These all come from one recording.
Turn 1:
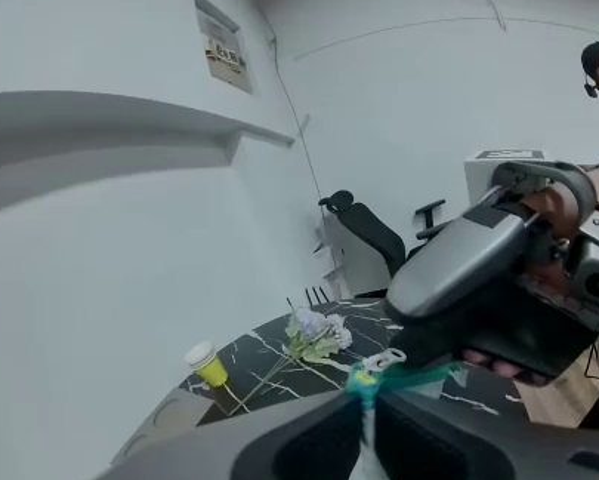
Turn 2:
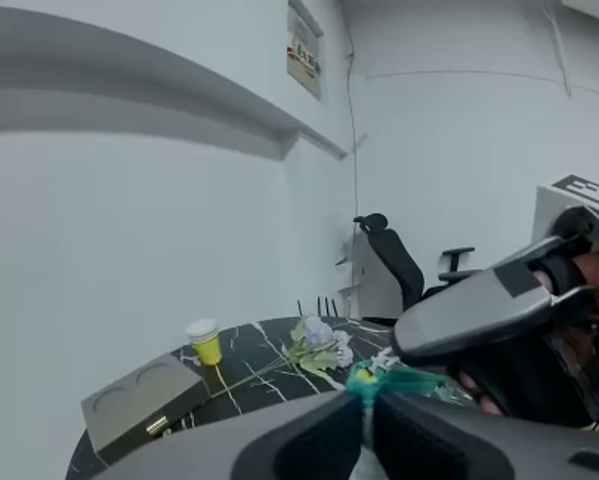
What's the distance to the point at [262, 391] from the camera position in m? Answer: 0.396
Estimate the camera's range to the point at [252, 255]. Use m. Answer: 0.979
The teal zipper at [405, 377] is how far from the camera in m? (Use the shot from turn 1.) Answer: 0.088
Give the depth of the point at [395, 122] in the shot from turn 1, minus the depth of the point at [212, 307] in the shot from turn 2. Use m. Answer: 0.730
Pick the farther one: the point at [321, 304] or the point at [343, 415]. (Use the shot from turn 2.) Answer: point at [321, 304]
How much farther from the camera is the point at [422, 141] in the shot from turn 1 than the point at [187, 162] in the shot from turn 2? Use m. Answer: 0.752
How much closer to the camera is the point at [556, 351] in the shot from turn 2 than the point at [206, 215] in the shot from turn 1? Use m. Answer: 0.874
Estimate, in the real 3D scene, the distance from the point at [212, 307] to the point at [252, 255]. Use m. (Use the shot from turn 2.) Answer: 0.287
